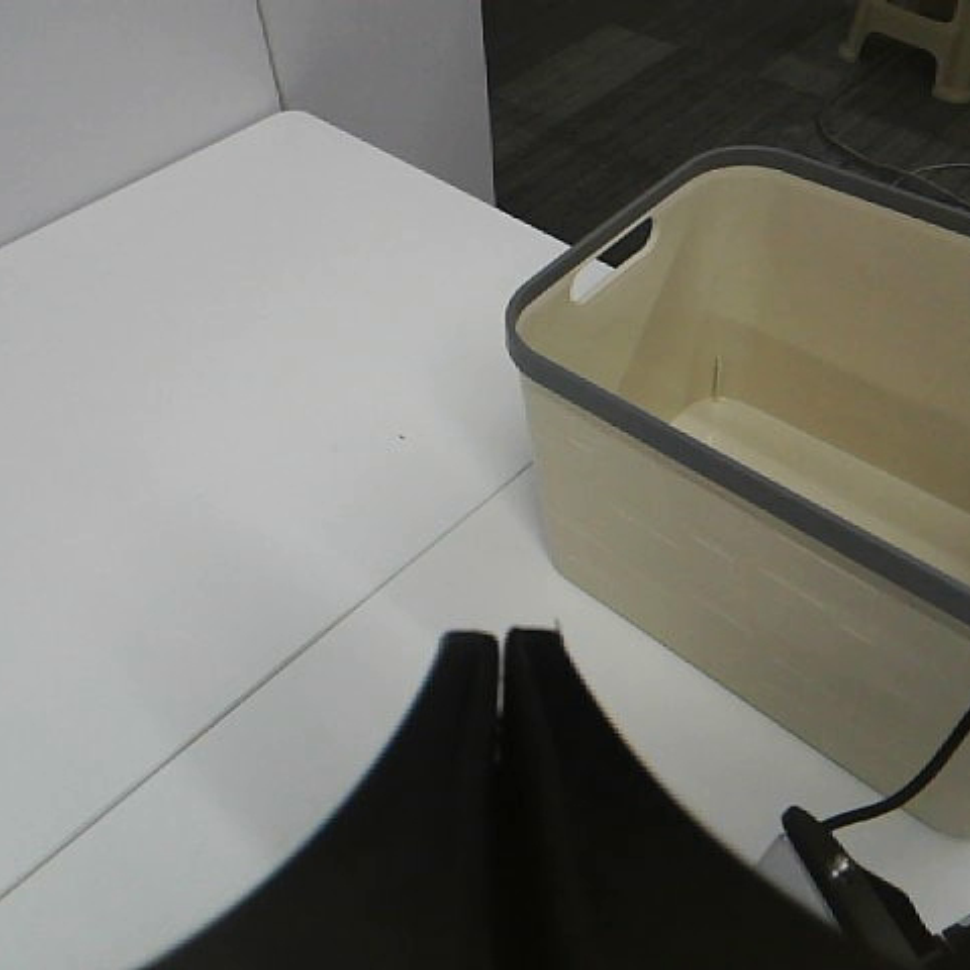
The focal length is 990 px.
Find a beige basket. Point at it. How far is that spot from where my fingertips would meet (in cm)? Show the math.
Where the fingertips would meet: at (495, 702), depth ≈ 12.1 cm
Beige basket: at (722, 546), depth ≈ 50.6 cm
Forward = object depth - fingertip depth = 50.6 - 12.1 = 38.5 cm
Right of the fingertips ≈ 11.5 cm
Down from the fingertips ≈ 2.2 cm
Straight-line distance = sqrt(forward^2 + right^2 + down^2) = sqrt(38.5^2 + 11.5^2 + 2.2^2) = 40.2 cm
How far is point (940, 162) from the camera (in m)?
2.346
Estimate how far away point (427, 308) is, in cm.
89.6
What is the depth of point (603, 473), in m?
0.547
